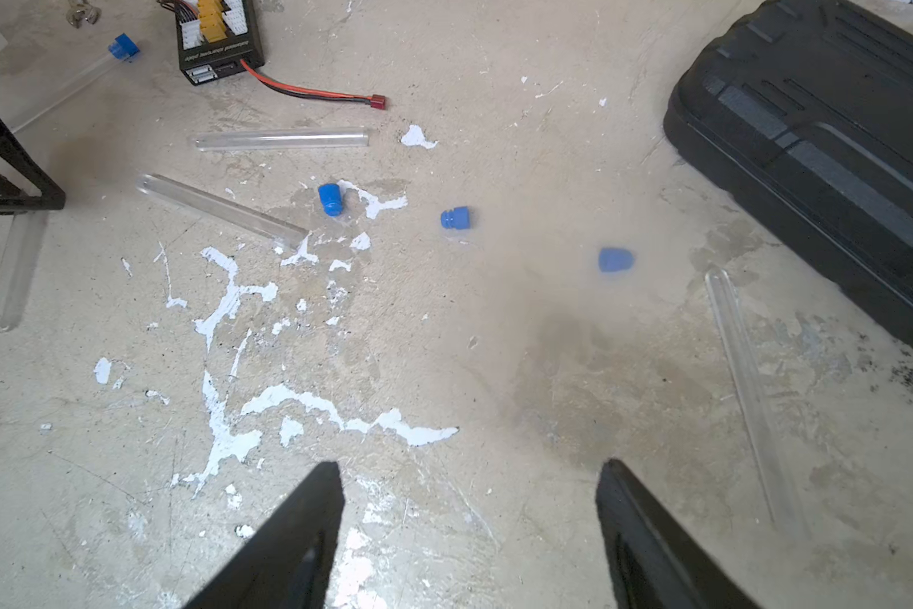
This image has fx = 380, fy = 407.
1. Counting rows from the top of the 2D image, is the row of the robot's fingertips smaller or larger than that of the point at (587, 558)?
The row number is smaller for the robot's fingertips.
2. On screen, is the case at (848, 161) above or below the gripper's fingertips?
In the picture, the case at (848, 161) is above the gripper's fingertips.
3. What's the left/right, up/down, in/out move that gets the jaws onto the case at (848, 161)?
In the tool frame, the case at (848, 161) is offset from the fingertips by 22 cm right, 4 cm up and 17 cm forward.
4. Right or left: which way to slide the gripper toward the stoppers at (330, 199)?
Relative to my fingers, the stoppers at (330, 199) are on my left.
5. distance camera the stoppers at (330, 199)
The stoppers at (330, 199) have a depth from the camera of 29 cm.
